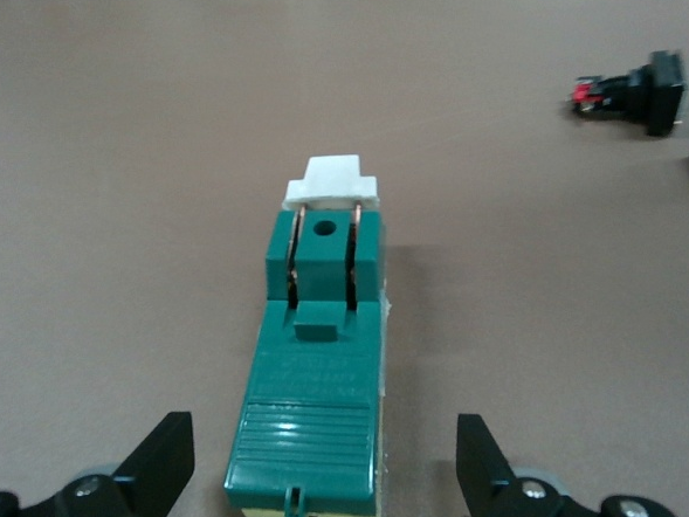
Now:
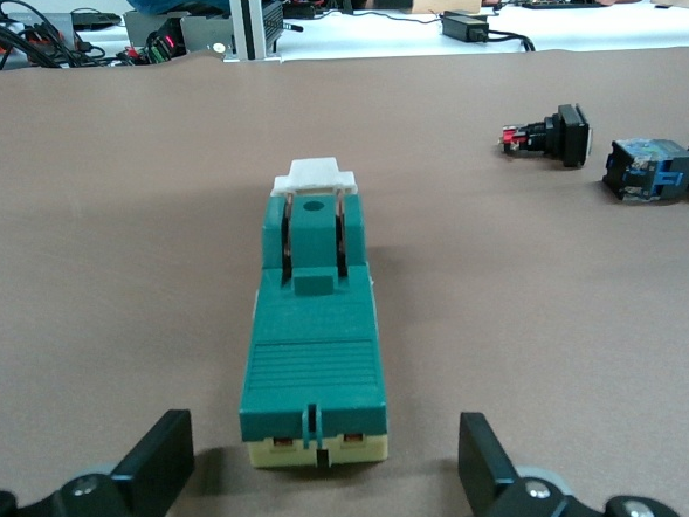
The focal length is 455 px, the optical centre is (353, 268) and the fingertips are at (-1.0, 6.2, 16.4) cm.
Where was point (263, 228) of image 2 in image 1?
[268, 257]
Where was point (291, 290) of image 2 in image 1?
[293, 333]
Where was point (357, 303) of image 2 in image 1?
[361, 356]
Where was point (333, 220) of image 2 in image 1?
[344, 252]
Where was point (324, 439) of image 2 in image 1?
[311, 512]
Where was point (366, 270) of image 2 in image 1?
[379, 307]
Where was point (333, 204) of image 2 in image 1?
[347, 227]
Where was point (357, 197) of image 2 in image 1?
[377, 213]
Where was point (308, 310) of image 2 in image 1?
[307, 362]
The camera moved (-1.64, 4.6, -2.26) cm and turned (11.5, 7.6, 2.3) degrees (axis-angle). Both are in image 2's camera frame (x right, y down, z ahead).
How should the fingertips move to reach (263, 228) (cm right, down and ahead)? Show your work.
Match in image 1: (268, 257)
Lens distortion: small
With the camera's turn undone = (268, 257) rotated by (-11.5, -7.6, -2.3) degrees = (203, 355)
Disparity in y = 355 − 228 = 127 px
Pixels from centre = 355 − 268 = 87 px
Depth = (focal length × move down − pixels from centre × move ahead) / disparity = (455 × 4.6 − 87 × (-2.26)) / 127 = (2093 − (-196.62)) / 127 = 2289.62 / 127 = 18.0 cm
Right of the camera = (x − centre x) × depth / focal length = (263 − 353) × 18.0 / 455 = -3.6 cm
Down from the camera = (y − centre y) × depth / focal length = (228 − 268) × 18.0 / 455 = -1.6 cm
Offset = (right, down, depth) − fingertips = (-3.6, -1.6, 18.0) − (-1.0, 6.2, 16.4) = (-2.6, -7.8, 1.6) cm
Would closing now pinch that exact spot? no
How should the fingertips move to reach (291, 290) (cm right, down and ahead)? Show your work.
Match in image 1: (293, 333)
Lens distortion: small
With the camera's turn undone = (293, 333) rotated by (-11.5, -7.6, -2.3) degrees = (230, 438)
Disparity in y = 438 − 290 = 148 px
Pixels from centre = 438 − 268 = 170 px
Depth = (focal length × move down − pixels from centre × move ahead) / disparity = (455 × 4.6 − 170 × (-2.26)) / 148 = (2093 − (-384.2)) / 148 = 2477.2 / 148 = 16.7 cm
Right of the camera = (x − centre x) × depth / focal length = (291 − 353) × 16.7 / 455 = -2.3 cm
Down from the camera = (y − centre y) × depth / focal length = (290 − 268) × 16.7 / 455 = 0.8 cm
Offset = (right, down, depth) − fingertips = (-2.3, 0.8, 16.7) − (-1.0, 6.2, 16.4) = (-1.3, -5.4, 0.3) cm
Would closing now pinch that exact spot? no
